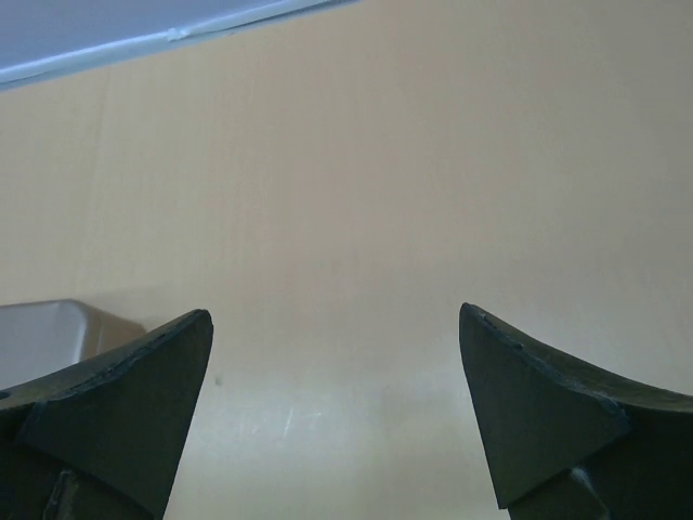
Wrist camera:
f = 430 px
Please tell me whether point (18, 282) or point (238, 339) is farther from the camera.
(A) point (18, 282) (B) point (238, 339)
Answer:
(A) point (18, 282)
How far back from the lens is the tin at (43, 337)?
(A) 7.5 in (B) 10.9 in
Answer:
(B) 10.9 in
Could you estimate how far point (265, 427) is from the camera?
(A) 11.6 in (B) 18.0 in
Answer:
(A) 11.6 in
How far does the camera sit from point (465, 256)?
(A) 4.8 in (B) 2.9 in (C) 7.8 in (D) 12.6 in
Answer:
(D) 12.6 in
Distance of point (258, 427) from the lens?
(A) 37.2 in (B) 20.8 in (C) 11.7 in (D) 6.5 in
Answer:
(C) 11.7 in
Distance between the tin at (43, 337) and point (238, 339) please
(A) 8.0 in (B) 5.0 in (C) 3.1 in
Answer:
(B) 5.0 in
